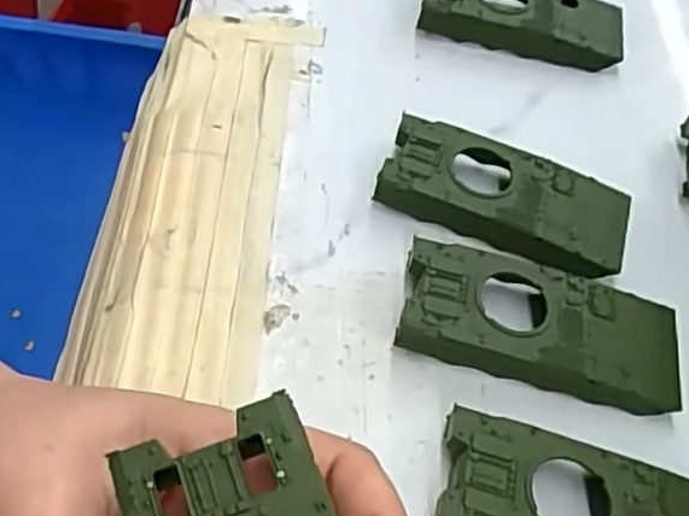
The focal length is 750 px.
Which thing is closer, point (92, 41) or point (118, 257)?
point (118, 257)

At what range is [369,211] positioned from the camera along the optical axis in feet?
1.127

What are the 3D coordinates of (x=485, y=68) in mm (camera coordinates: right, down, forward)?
(71, -101, 413)

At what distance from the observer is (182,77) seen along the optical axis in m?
0.373

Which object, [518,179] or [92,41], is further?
[92,41]

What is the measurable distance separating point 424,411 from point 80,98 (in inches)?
18.68

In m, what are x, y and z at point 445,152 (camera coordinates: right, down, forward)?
(0.043, -0.047, 0.345)

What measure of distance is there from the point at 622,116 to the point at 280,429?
11.96 inches

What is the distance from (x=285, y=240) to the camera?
0.331 m

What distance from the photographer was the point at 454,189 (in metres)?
0.332

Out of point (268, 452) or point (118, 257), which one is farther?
point (118, 257)

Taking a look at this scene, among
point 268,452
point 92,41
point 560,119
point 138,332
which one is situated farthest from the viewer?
point 92,41

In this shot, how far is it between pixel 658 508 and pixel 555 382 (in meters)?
0.052

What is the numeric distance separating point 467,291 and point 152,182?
144mm

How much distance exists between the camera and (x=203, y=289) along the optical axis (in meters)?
0.299

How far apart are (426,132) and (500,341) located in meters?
0.108

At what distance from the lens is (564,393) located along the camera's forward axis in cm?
30.5

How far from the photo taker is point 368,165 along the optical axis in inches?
14.08

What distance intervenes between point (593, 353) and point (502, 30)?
18.9 centimetres

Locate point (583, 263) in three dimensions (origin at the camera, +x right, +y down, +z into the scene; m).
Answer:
(0.096, 0.002, 0.334)

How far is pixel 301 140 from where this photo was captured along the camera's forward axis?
0.365 metres

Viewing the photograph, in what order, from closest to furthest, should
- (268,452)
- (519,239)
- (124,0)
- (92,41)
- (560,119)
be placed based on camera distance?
(268,452) → (519,239) → (560,119) → (92,41) → (124,0)

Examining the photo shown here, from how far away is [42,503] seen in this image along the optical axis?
0.173 meters
